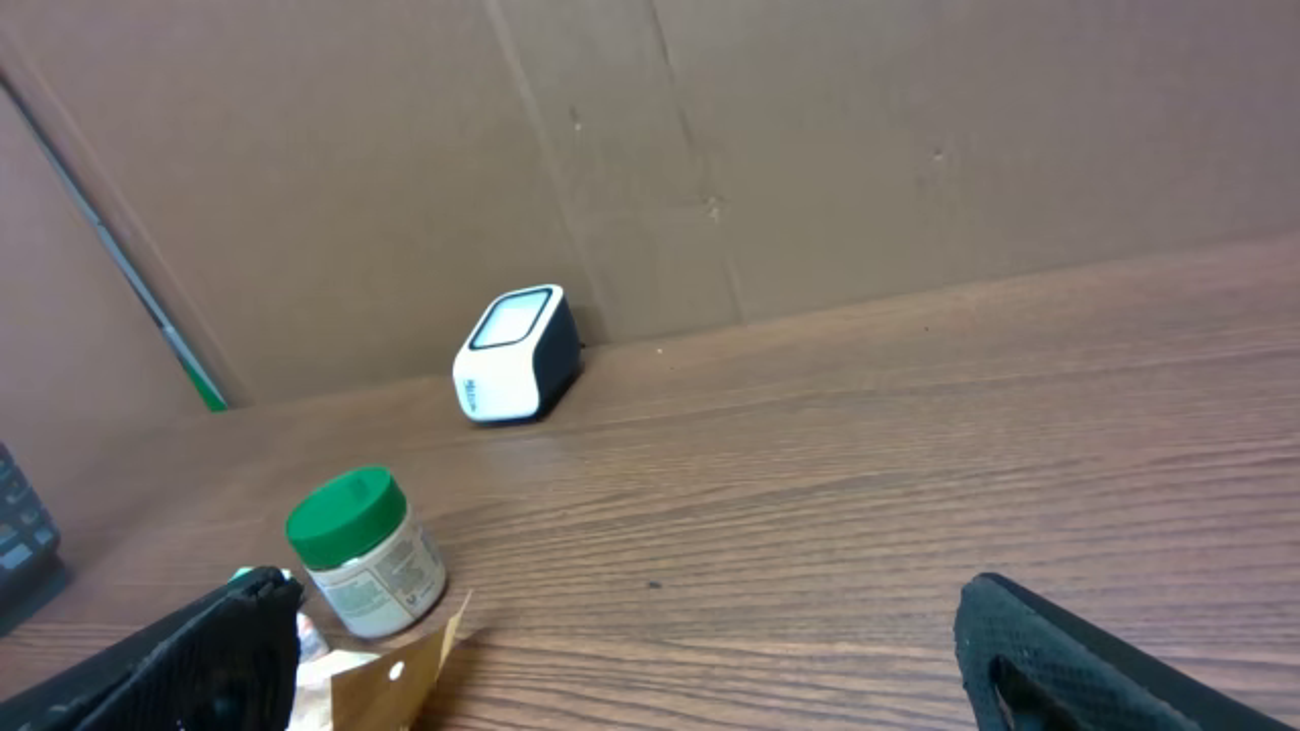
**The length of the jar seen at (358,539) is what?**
3.9 inches

